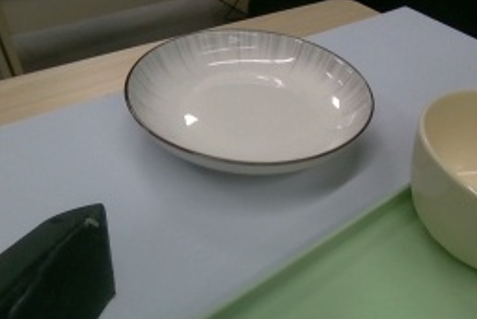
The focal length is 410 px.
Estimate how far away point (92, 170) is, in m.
0.27
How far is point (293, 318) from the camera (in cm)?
20.1
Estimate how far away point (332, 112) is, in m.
0.32
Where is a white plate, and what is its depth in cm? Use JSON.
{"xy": [246, 99], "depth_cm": 33.2}
